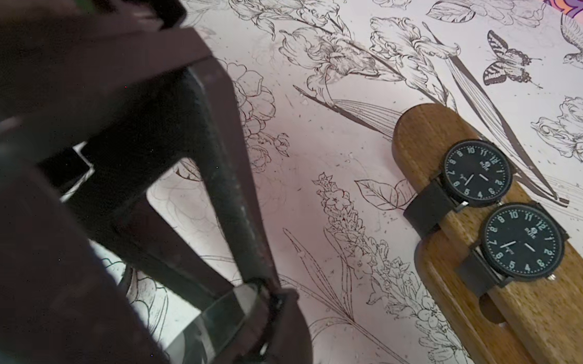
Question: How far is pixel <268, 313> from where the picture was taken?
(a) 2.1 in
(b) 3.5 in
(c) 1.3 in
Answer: (b) 3.5 in

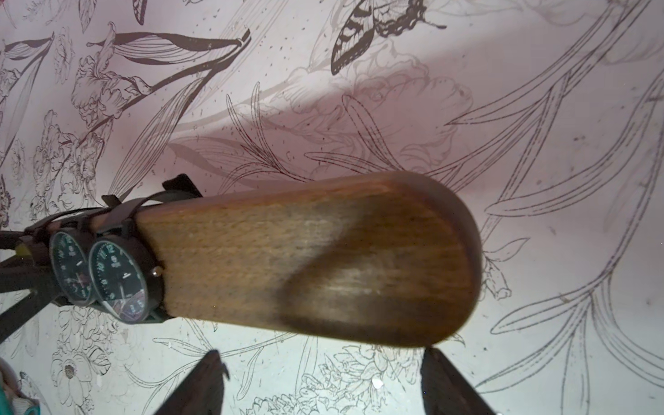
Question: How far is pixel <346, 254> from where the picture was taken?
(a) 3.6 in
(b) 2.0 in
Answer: (a) 3.6 in

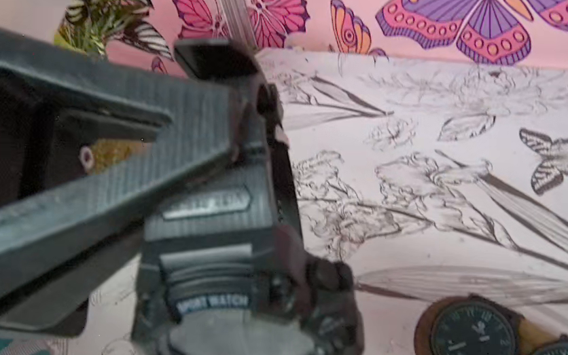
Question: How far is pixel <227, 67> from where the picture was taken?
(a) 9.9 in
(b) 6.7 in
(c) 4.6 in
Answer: (c) 4.6 in

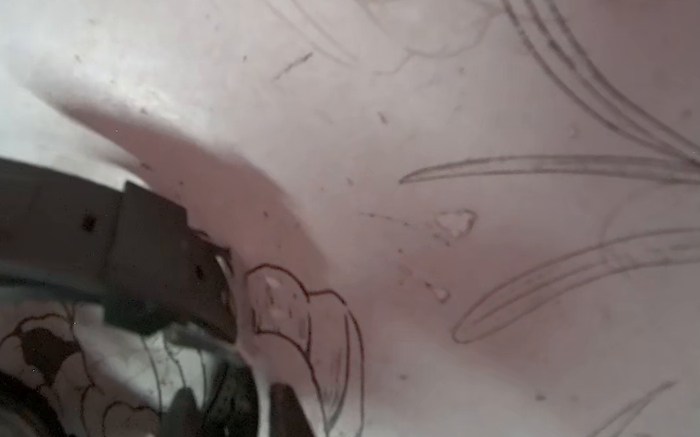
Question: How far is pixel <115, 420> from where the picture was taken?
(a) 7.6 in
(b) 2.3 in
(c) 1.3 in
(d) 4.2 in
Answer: (d) 4.2 in

